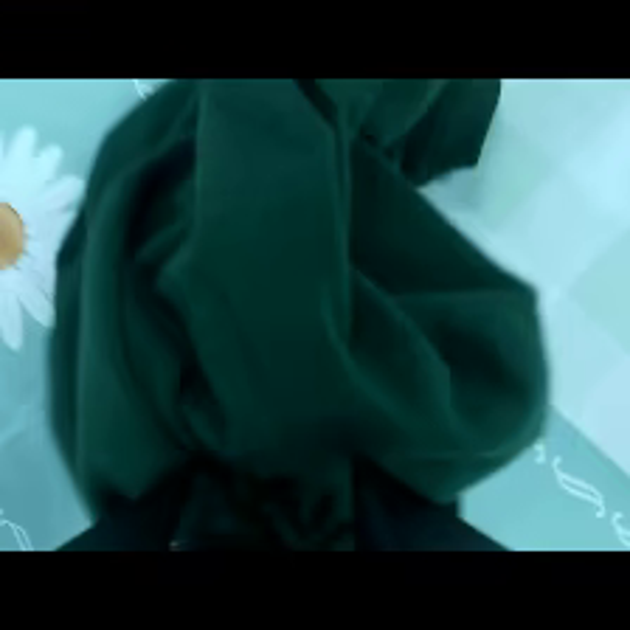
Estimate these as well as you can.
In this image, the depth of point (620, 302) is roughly 0.28 m.
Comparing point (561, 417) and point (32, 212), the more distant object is point (32, 212).
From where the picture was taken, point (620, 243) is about 0.27 m away.
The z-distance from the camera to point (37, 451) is 0.36 m.
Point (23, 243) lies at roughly 0.35 m from the camera.
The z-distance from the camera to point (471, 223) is 0.29 m.
